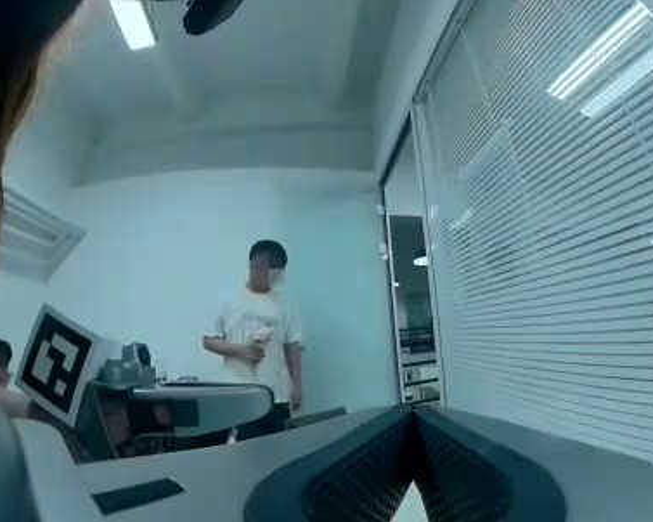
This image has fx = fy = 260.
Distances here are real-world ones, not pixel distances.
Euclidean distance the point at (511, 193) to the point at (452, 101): 60.4 cm
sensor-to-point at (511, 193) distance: 58.6 cm
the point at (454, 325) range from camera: 90.6 cm
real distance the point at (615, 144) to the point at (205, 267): 234.5 cm
